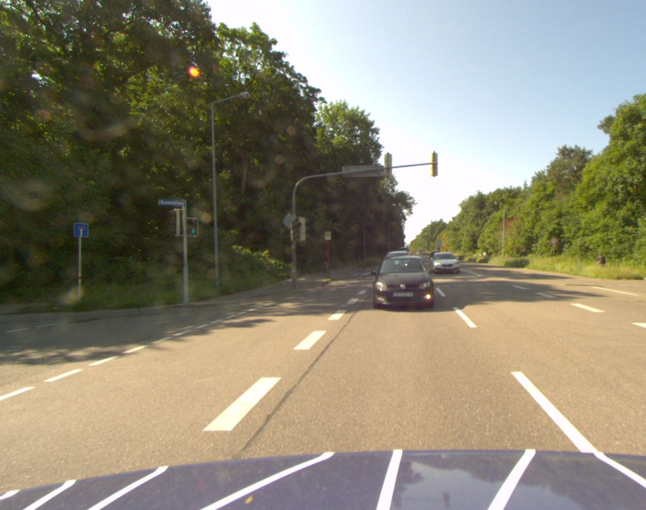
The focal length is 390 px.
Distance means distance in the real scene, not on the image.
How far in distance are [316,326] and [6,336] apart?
681 centimetres

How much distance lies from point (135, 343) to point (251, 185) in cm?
2549

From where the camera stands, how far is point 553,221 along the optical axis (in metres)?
39.7

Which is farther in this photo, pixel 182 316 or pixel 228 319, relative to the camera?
pixel 182 316

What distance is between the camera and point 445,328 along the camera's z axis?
792cm

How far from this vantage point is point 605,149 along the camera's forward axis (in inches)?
1492

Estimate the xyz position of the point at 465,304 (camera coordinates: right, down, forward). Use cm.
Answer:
(432, 150, 1112)

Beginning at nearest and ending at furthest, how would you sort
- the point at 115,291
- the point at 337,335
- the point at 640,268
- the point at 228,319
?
the point at 337,335, the point at 228,319, the point at 115,291, the point at 640,268

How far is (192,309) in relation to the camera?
47.0ft

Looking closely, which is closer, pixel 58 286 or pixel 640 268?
pixel 58 286

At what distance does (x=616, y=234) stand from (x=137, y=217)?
3286 cm

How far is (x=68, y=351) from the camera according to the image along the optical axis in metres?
8.13

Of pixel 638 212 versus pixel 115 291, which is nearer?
pixel 115 291

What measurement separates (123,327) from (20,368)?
3922 millimetres

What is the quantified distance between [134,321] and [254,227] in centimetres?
1762

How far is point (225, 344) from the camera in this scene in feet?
25.4

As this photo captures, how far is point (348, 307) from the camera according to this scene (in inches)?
478

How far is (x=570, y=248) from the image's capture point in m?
37.7

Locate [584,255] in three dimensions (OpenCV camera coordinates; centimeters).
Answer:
(2506, 3, 3336)

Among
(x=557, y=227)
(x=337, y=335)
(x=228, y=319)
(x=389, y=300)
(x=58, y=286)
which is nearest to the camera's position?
(x=337, y=335)

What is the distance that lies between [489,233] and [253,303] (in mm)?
62427

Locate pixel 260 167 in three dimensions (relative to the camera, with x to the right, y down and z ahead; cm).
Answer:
(-457, -696, 3277)

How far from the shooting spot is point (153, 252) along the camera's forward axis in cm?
2463
